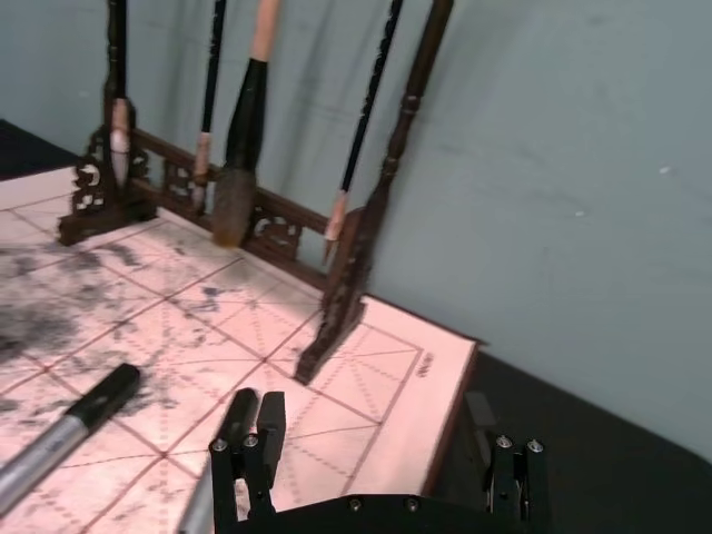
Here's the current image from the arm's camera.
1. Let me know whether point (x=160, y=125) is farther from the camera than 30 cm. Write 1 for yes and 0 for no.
1
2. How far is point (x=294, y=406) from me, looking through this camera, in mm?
Point (x=294, y=406) sits about 303 mm away.
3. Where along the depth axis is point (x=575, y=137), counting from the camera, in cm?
That's 33.8 cm.
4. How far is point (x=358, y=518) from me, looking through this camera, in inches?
4.0 in.
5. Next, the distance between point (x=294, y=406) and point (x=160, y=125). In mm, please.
I'd say 360 mm.
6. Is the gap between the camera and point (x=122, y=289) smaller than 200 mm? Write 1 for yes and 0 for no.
0
